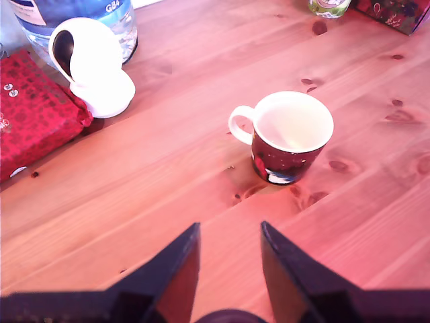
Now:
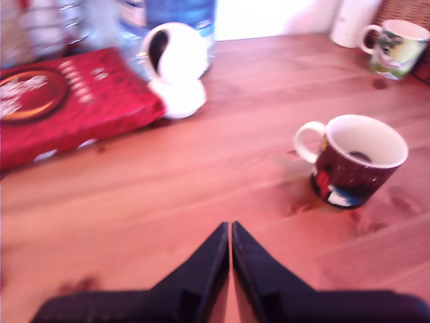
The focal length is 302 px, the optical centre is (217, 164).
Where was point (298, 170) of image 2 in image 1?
[240, 152]
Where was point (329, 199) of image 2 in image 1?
[269, 179]
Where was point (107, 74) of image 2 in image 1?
[16, 91]
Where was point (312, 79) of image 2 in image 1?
[249, 37]
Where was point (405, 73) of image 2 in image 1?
[345, 9]
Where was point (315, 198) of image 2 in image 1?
[258, 179]
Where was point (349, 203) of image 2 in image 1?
[287, 181]
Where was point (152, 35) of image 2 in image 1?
[54, 38]
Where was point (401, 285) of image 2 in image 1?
[340, 252]
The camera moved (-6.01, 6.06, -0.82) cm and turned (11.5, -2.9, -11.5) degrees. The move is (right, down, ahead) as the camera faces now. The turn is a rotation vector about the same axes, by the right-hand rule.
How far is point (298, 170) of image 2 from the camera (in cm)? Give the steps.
Same point in image 1: (240, 152)
Lens distortion: small
Corrected for the turn = (240, 152) rotated by (-11.5, 2.9, 11.5) degrees = (252, 219)
Disparity in y = 219 − 170 = 49 px
Pixels from centre = 219 − 164 = 55 px
Depth = (focal length × move down − pixels from centre × move ahead) ÷ disparity = (302 × 6.06 − 55 × (-0.82)) ÷ 49 = (1830.12 − (-45.1)) ÷ 49 = 1875.22 ÷ 49 = 38.3 cm
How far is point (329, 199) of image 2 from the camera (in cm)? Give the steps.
Same point in image 1: (269, 179)
Lens distortion: small
Corrected for the turn = (269, 179) rotated by (-11.5, 2.9, 11.5) degrees = (276, 254)
Disparity in y = 254 − 199 = 55 px
Pixels from centre = 254 − 164 = 90 px
Depth = (focal length × move down − pixels from centre × move ahead) ÷ disparity = (302 × 6.06 − 90 × (-0.82)) ÷ 55 = (1830.12 − (-73.8)) ÷ 55 = 1903.92 ÷ 55 = 34.6 cm
